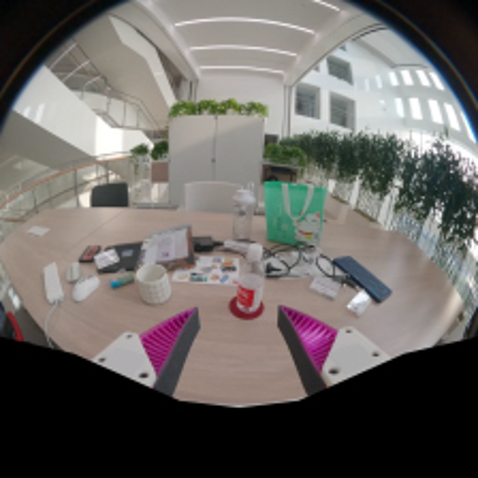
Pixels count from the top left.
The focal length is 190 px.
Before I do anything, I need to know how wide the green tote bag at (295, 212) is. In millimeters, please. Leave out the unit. 224
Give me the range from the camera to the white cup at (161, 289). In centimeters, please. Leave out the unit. 40.7
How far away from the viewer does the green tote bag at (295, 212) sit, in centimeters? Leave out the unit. 69.7
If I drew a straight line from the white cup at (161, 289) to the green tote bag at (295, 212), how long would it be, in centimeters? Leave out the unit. 54.4
